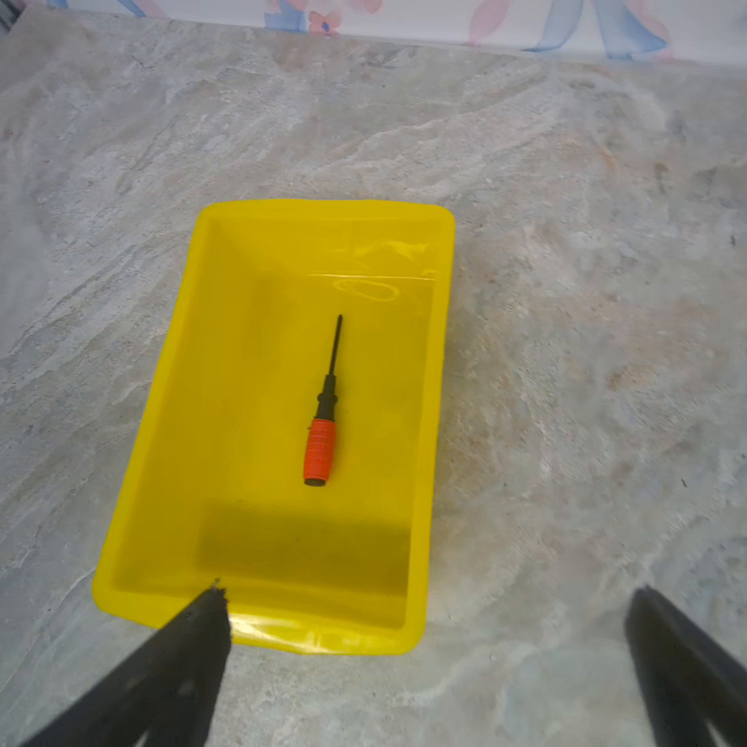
Left or right of the claw is the screwdriver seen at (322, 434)?
Answer: Left.
How much lateral travel brings the tool tip in line with the yellow bin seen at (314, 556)? In cm, please.
Answer: 8.1 cm to the left.
What forward distance along the gripper's axis separates the fingertips from the yellow bin? In cm, please.
Answer: 14.4 cm.
